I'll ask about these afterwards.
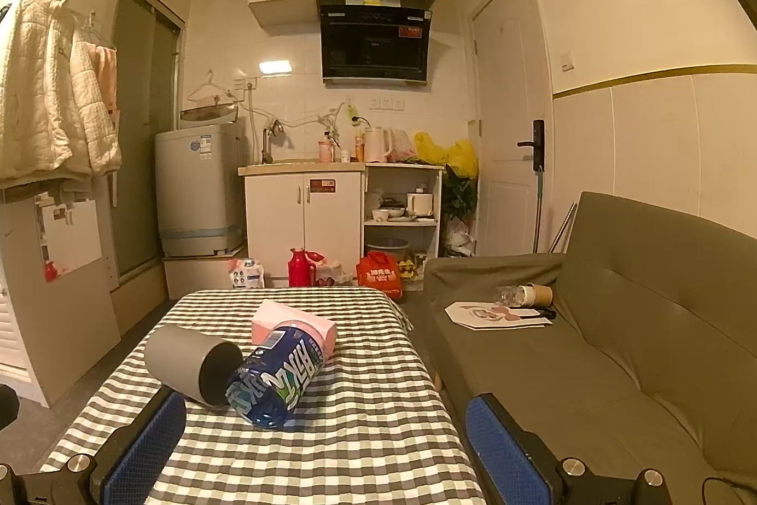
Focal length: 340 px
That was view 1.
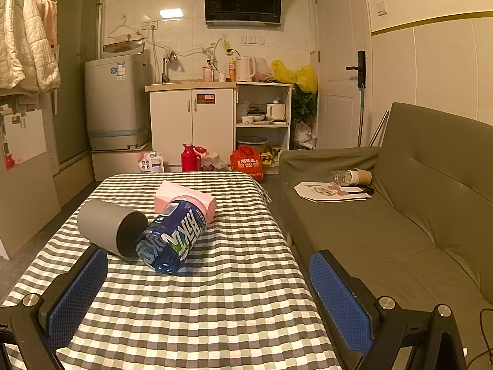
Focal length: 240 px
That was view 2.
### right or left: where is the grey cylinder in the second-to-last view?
left

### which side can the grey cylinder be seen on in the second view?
left

